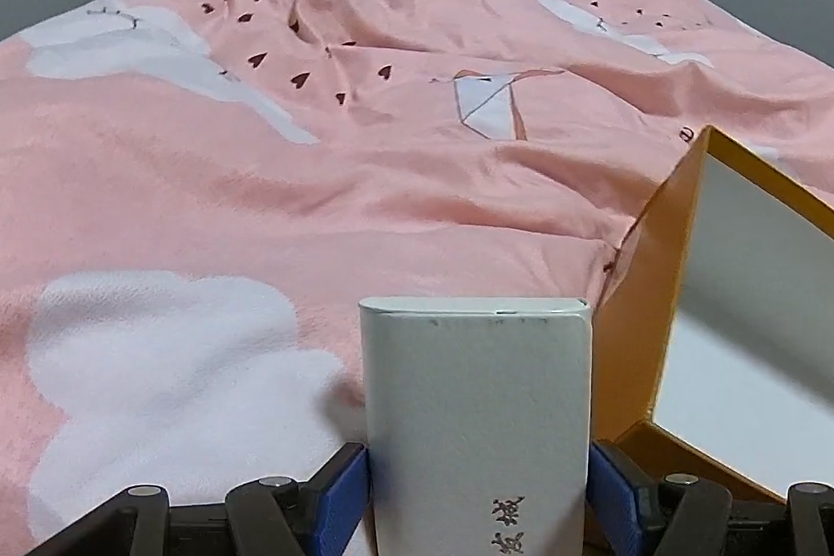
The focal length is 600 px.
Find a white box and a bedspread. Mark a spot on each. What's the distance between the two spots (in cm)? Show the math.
White box: pixel (478, 390), depth ≈ 12.6 cm
Bedspread: pixel (108, 266), depth ≈ 15.9 cm
Gap in the image plane ≈ 11.9 cm
Depth gap = 15.9 - 12.6 = 3.3 cm
Straight-line distance = sqrt(gap in the image plane^2 + depth gap^2) = sqrt(11.9^2 + 3.3^2) = 12.3 cm
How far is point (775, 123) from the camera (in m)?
0.569
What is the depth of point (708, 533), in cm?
8.1
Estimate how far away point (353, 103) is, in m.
0.436
